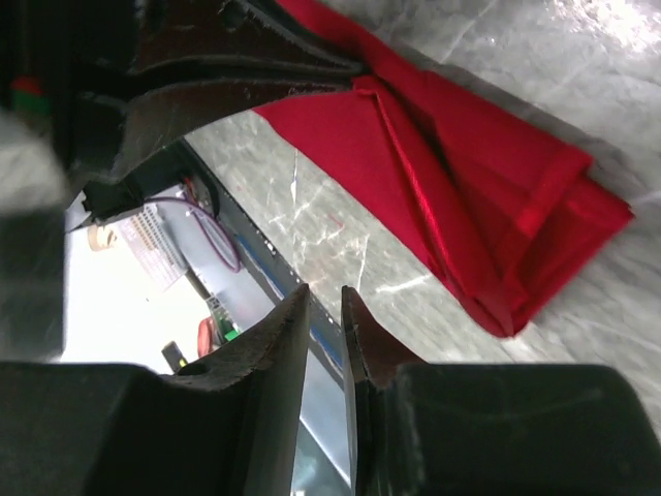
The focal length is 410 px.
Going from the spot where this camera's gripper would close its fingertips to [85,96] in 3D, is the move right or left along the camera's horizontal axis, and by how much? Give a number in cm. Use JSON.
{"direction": "left", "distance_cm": 4.9}

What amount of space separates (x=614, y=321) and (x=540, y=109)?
3.20 inches

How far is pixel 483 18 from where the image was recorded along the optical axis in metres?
0.129

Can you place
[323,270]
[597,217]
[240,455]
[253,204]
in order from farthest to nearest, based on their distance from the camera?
[253,204] → [323,270] → [597,217] → [240,455]

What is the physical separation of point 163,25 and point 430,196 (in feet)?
0.322

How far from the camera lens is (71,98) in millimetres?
85

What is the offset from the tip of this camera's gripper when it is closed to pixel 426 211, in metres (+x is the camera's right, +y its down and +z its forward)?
(0.038, -0.031, 0.003)

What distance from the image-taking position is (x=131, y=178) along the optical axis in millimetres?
486

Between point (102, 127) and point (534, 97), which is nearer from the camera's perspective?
point (102, 127)

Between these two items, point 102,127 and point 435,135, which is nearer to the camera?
point 102,127

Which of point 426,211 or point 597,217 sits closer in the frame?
point 597,217

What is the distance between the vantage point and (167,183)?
517 mm

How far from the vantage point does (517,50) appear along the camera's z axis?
125 millimetres

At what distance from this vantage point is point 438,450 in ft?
0.098

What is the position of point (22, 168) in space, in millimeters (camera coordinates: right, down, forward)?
(-69, -17, 87)

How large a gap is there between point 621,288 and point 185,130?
0.499 feet

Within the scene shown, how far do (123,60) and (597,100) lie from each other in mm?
123

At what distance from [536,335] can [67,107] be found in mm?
187

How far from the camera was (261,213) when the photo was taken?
15.56 inches

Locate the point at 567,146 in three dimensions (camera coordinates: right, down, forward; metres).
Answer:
(0.069, -0.030, 0.122)

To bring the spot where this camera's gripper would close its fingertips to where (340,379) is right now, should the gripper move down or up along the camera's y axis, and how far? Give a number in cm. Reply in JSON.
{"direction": "down", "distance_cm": 12.7}

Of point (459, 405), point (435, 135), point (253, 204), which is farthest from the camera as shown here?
point (253, 204)

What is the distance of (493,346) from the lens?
0.209 metres

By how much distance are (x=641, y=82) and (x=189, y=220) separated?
2.200ft

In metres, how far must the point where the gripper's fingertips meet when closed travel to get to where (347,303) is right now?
0.027

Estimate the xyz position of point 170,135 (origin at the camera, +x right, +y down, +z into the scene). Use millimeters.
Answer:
(-49, -32, 117)

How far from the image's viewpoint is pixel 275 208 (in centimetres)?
35.9
